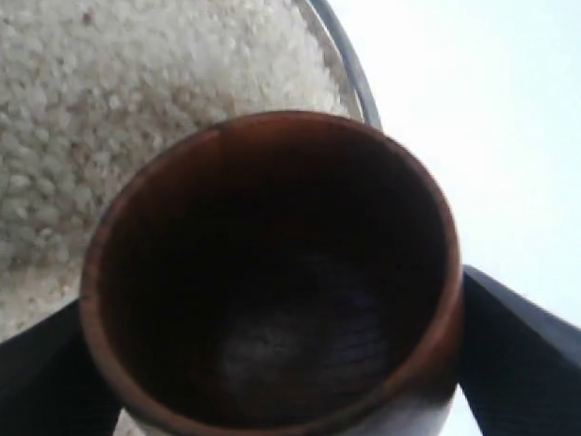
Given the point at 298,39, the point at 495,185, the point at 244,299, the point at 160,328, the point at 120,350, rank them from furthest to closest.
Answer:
the point at 495,185 > the point at 298,39 > the point at 244,299 > the point at 160,328 > the point at 120,350

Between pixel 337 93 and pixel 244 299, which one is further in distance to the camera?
pixel 337 93

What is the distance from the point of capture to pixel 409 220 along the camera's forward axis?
0.349 ft

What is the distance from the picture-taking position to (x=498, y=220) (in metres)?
0.260

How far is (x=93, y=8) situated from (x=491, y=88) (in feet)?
0.712

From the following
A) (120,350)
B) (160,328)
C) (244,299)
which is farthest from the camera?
(244,299)

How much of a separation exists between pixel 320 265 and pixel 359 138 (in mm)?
42

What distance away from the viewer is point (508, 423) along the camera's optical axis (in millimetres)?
92

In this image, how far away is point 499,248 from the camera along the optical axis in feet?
0.851

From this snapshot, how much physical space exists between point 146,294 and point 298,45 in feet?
0.332

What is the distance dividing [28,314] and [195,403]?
5.4 cm

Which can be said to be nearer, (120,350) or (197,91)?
(120,350)

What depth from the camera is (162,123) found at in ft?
0.446

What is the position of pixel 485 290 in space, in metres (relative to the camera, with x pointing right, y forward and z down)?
(0.039, 0.093, 0.014)

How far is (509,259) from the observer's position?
26.3 centimetres

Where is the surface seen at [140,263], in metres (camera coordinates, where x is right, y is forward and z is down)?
(-0.033, 0.102, 0.010)

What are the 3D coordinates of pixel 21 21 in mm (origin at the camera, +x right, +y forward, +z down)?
(-68, 117, -50)

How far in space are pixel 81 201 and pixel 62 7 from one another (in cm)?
5.2

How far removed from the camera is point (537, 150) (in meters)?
0.281

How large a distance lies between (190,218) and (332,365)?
0.052 meters

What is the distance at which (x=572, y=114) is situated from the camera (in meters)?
0.302

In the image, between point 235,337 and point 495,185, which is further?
point 495,185

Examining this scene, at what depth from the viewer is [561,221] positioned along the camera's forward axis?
0.952ft
